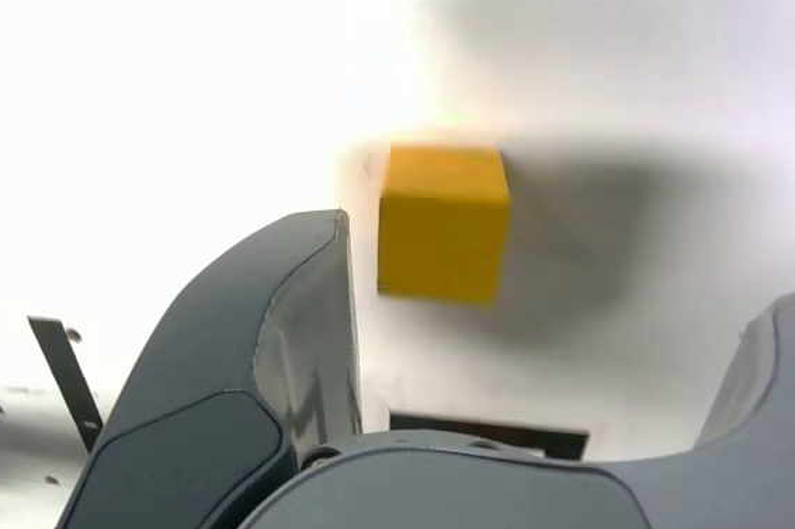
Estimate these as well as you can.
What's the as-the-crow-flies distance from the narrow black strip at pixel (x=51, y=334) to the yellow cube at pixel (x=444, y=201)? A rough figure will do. about 23 cm
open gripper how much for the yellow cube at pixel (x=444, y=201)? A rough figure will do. about 4 cm
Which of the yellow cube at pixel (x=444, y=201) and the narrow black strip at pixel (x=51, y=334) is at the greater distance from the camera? the narrow black strip
